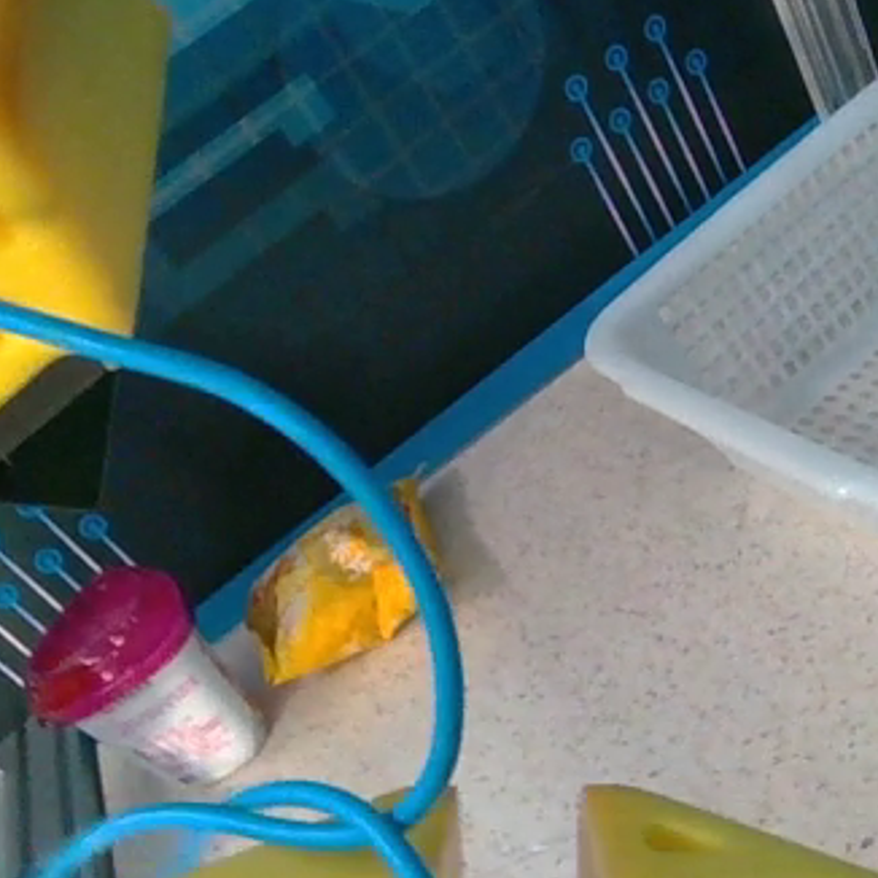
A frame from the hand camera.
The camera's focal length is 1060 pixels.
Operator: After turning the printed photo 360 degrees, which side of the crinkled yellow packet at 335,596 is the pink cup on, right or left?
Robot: left
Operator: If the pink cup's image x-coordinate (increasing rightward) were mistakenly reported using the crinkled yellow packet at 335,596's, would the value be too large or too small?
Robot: too large
